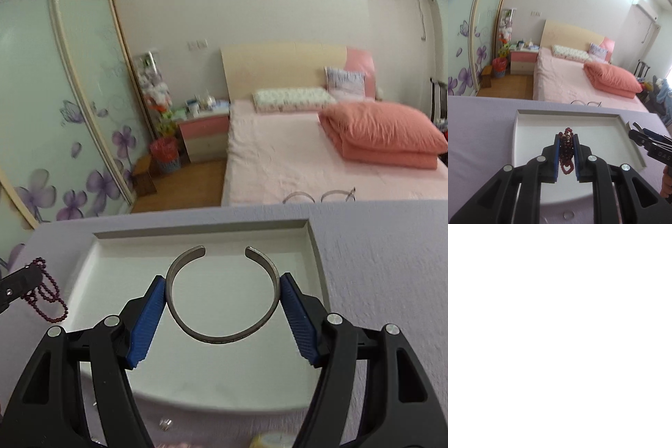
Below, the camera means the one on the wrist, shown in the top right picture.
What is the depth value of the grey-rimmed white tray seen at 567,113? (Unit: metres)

0.29 m.

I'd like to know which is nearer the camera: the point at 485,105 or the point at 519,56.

The point at 485,105.

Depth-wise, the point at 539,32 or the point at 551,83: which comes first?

The point at 551,83.

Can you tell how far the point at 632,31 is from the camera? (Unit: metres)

1.58 m.

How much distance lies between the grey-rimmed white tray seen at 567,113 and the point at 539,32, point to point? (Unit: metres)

1.92 m.

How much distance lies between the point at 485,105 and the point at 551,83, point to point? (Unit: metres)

0.78 m.

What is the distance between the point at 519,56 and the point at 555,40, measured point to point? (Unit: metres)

0.71 m.

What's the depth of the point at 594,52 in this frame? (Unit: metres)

1.79 m.

